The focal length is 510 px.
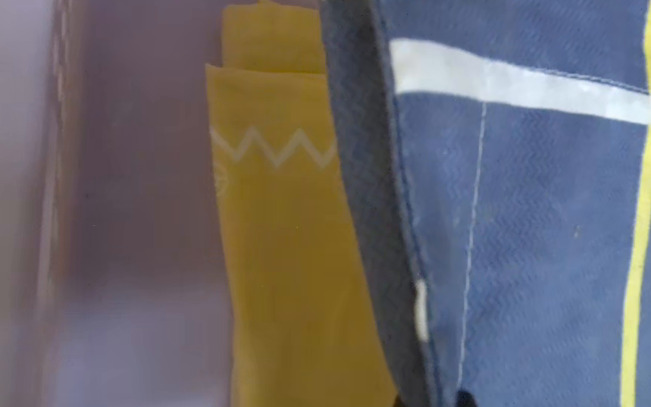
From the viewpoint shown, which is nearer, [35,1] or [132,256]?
[35,1]

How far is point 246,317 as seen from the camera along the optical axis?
0.173 metres

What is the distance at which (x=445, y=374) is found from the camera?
0.080 metres

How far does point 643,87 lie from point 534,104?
5.1 cm

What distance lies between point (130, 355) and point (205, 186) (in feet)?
0.178

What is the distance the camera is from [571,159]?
11.1cm

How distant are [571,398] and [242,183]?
0.379ft

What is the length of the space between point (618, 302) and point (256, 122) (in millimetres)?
127

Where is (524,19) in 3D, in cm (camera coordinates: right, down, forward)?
(4.2, -3.6, 9.8)

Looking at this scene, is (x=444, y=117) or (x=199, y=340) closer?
(x=444, y=117)

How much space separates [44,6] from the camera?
110 mm

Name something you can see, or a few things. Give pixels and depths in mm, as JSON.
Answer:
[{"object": "yellow cloth", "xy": [294, 280], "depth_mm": 182}]

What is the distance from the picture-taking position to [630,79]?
4.85 inches

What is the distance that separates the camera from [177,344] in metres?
0.183

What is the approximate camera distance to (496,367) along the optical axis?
10.2cm

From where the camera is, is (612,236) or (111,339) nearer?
(612,236)

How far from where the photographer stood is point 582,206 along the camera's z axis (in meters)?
0.115

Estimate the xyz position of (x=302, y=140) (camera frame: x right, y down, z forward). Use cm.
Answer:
(-0.7, -2.2, 19.1)
